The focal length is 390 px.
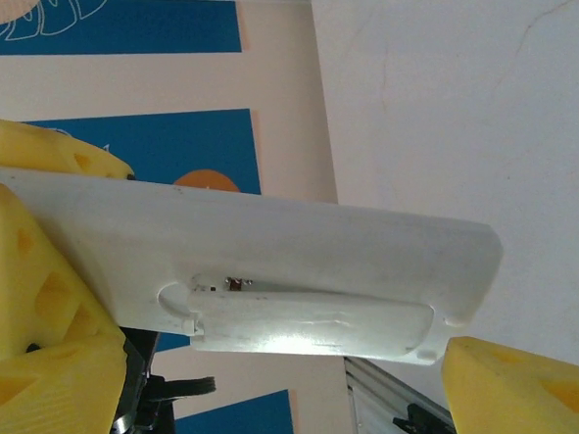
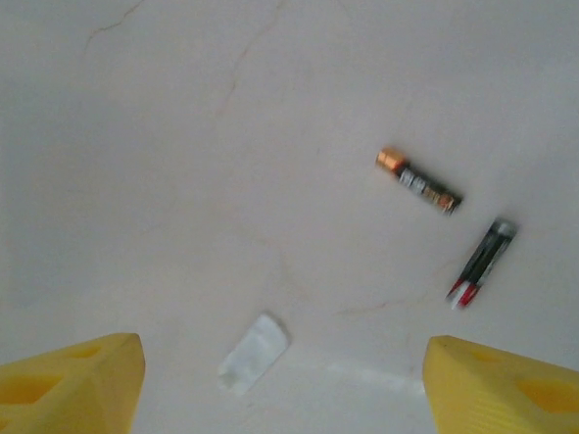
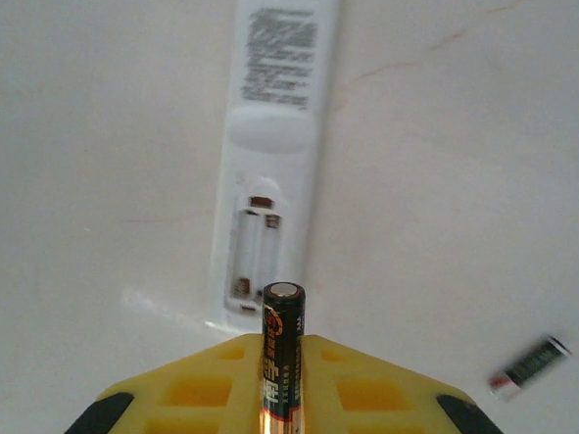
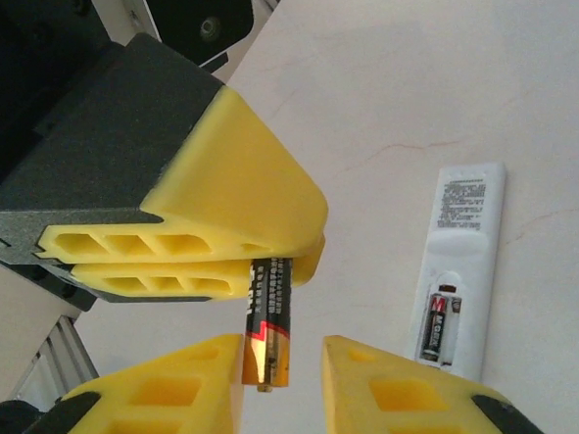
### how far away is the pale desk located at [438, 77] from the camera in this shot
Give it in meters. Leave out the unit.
0.400

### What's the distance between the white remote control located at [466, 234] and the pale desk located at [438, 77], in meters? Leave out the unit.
0.195

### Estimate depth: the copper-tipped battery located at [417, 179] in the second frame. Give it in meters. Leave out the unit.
0.181

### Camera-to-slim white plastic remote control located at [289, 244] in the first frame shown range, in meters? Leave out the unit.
0.090

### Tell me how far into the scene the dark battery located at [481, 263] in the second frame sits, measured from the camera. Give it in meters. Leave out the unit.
0.168

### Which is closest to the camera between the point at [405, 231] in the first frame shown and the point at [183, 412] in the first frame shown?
point at [405, 231] in the first frame shown

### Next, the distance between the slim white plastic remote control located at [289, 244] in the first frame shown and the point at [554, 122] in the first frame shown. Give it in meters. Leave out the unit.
0.327

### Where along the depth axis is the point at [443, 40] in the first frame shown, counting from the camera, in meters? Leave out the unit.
0.420

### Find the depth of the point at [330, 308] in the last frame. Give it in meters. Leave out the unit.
0.346

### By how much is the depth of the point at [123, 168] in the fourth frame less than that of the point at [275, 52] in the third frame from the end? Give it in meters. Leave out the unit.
0.144

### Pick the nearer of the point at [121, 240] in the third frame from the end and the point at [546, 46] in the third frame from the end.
point at [546, 46] in the third frame from the end

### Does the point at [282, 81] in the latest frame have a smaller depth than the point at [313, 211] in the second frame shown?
no

